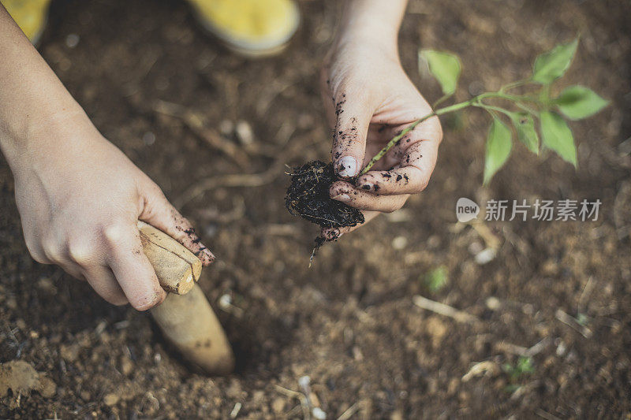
Along the viewing direction, how far away is the clump of dark soil?
=> about 378 mm
Estimate the physical length of the clump of dark soil from the picture.
=> about 51 mm
What is the depth value of the plant stem @ (456, 108)?
=> about 368 mm
